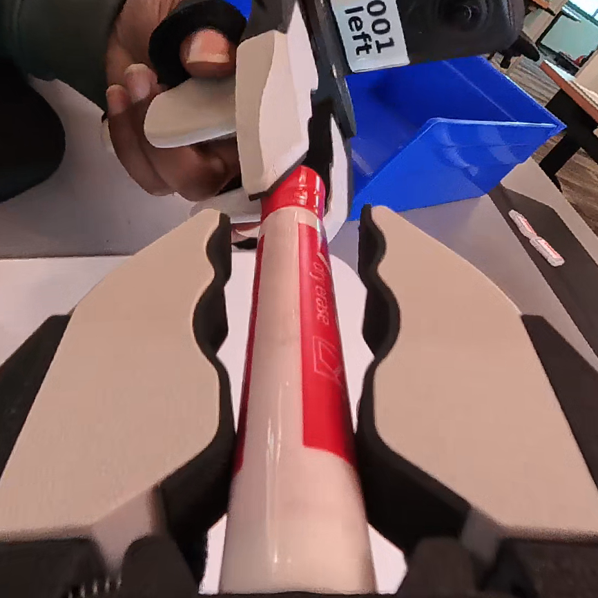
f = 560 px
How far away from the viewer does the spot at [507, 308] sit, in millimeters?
Close to 96 millimeters.

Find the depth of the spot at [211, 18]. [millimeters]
174 millimeters or so.

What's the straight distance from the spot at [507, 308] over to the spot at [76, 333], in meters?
My estimate is 0.072 meters.

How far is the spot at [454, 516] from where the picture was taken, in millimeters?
I'd say 67 millimeters.

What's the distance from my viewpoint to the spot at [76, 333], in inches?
It's roughly 3.6 inches from the lens.

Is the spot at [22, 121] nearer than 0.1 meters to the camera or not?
nope

